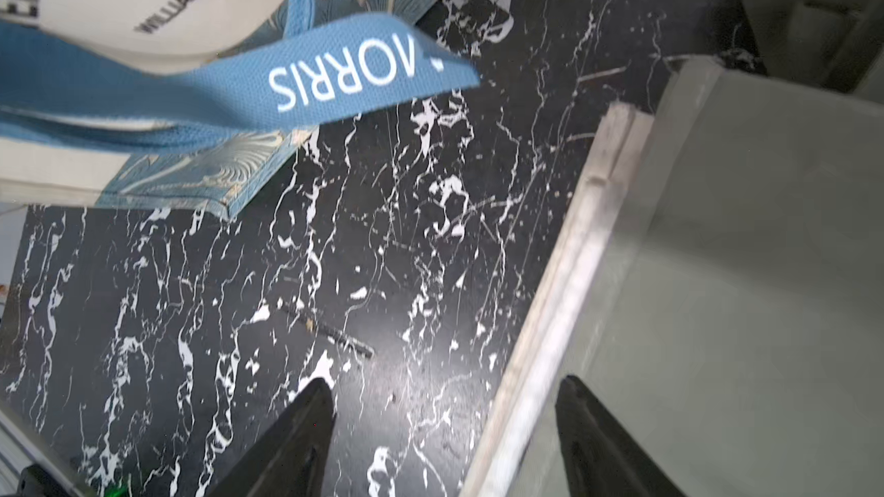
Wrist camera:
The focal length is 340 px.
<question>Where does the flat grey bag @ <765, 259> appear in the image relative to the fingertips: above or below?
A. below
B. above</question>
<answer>B</answer>
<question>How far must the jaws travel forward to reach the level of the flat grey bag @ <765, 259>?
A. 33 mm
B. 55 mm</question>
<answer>B</answer>
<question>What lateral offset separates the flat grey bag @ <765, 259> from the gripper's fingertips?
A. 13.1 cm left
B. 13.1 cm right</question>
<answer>B</answer>
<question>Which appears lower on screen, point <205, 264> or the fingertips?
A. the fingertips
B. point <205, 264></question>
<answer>A</answer>
